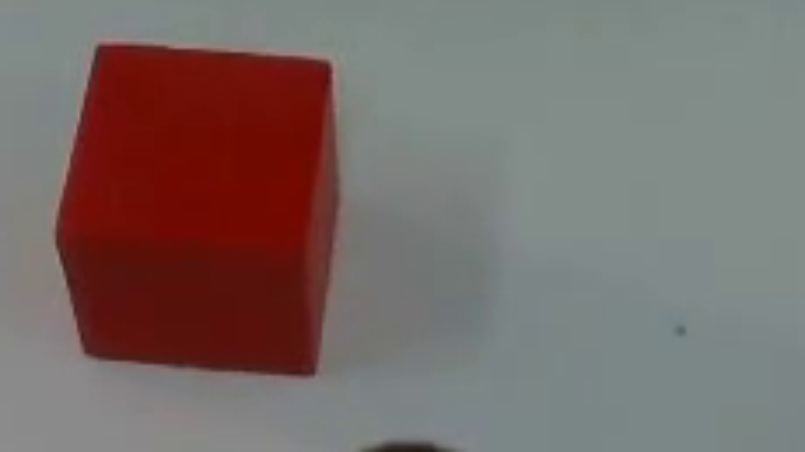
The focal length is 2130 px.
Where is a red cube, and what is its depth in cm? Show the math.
Location: (204, 176)
Endpoints: (184, 366), (209, 52)
Apparent size = √((209 - 184)² + (366 - 52)²) = 315 px
True size ≈ 6.6 cm
Distance from the camera = focal length × true size / apparent size = 2130 × 6.6 / 315 = 44.6 cm
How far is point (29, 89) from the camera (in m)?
0.493
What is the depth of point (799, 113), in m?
0.484
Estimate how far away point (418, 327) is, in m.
0.451
